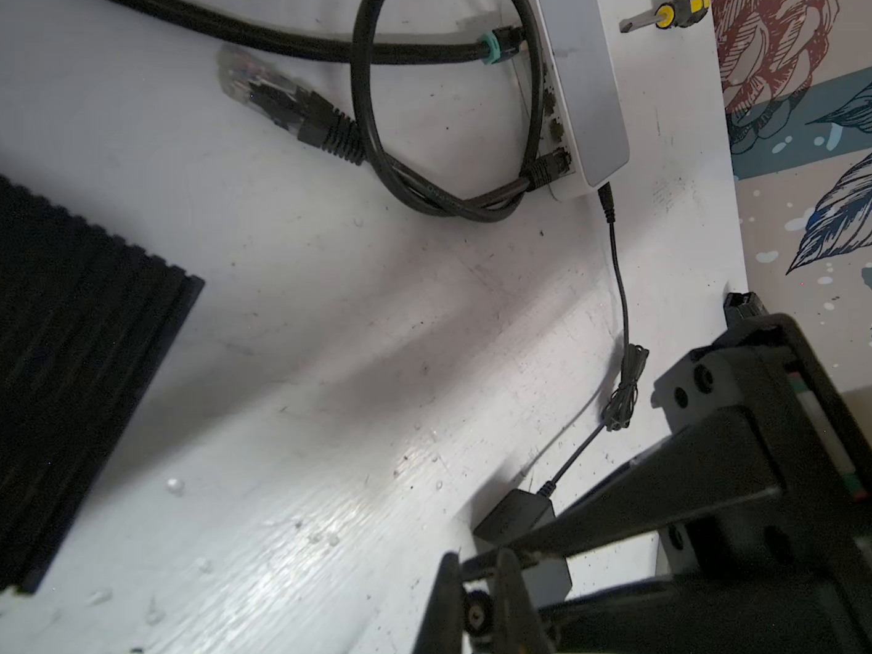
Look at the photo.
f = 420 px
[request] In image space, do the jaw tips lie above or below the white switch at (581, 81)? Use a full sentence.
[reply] In the image, the jaw tips are below the white switch at (581, 81).
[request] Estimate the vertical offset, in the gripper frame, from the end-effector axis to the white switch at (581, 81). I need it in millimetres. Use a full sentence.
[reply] The up/down move of the end effector in its own frame that lines it up with the white switch at (581, 81) is 101 mm up.
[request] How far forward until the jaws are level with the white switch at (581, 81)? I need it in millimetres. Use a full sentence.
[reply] To be level with the white switch at (581, 81), the gripper must still advance 200 mm.
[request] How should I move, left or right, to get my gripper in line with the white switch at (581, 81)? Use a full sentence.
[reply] The white switch at (581, 81) lies to the gripper's right.
